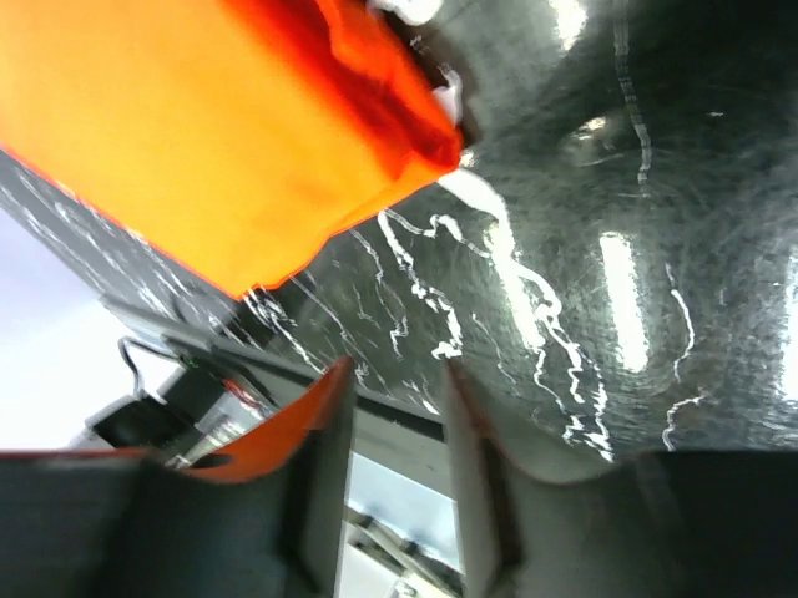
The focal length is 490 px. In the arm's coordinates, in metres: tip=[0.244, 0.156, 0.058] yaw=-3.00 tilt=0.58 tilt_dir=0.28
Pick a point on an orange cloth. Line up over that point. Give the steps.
Orange cloth: at (237, 130)
Going straight down, the gripper lands at: (478, 259)
Gap right in the picture ~ -0.073 m
Gap up in the picture ~ 0.044 m
Picture right, in the arm's axes = (cos(yaw), sin(yaw)) = (cos(-3.00), sin(-3.00)) = (-0.990, -0.141)
Picture up, in the arm's axes = (-sin(yaw), cos(yaw)) = (0.141, -0.990)
Move = gap right * picture right + gap up * picture up = -0.073 * (-0.990, -0.141) + 0.044 * (0.141, -0.990) = (0.078, -0.033) m
Target = tip + move = (0.244, 0.156) + (0.078, -0.033) = (0.322, 0.123) m
Length of the move = sqrt(0.078**2 + (-0.033)**2) = 0.085 m
Already lined up (within 0.02 m)? 0.085 >= 0.02, so no
